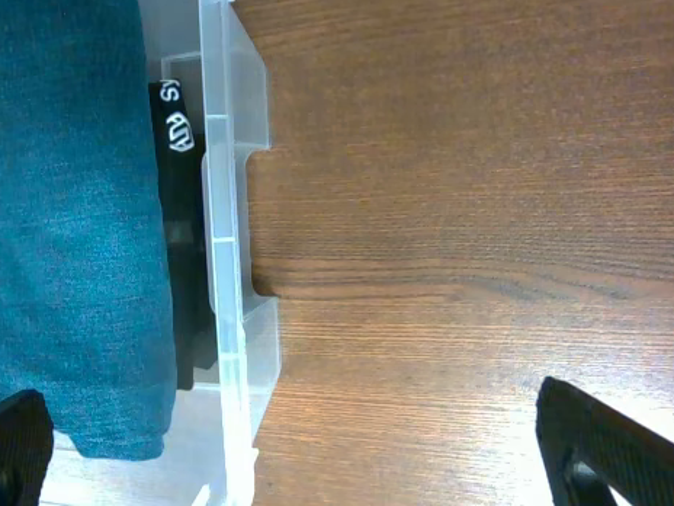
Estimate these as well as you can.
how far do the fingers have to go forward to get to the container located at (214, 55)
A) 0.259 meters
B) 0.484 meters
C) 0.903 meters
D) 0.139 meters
D
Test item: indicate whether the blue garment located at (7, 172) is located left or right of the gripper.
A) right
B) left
B
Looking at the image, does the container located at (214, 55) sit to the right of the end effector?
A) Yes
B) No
B
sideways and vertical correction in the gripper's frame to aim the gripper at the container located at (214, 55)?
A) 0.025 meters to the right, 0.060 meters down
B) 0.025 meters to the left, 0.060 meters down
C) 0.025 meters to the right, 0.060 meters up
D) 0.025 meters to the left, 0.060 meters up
D
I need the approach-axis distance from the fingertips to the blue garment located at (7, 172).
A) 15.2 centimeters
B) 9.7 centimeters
A
